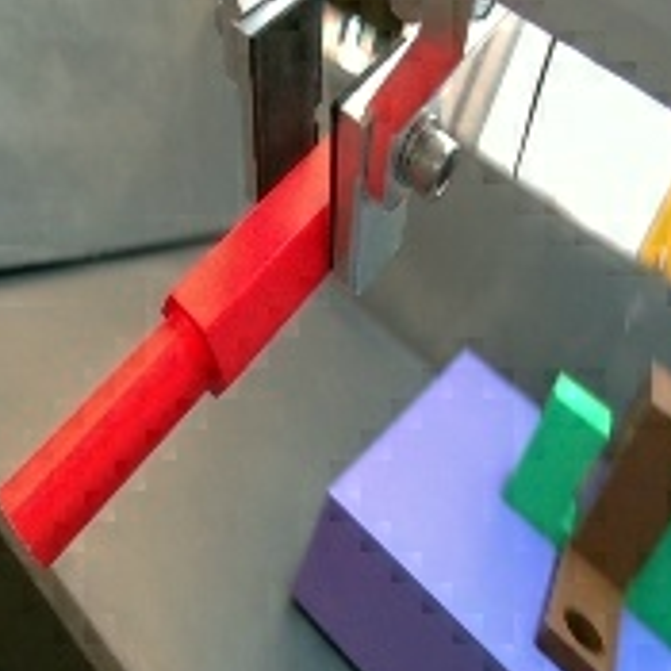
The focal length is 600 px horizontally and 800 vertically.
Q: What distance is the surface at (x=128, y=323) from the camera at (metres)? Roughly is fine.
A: 0.40 m
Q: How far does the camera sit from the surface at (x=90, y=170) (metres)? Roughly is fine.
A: 0.44 m
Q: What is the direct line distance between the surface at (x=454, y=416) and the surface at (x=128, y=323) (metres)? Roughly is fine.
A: 0.22 m
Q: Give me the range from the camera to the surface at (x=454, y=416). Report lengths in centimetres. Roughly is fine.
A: 38 cm
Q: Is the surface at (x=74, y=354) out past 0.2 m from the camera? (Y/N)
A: Y
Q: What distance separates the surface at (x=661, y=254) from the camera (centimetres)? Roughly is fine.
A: 54 cm
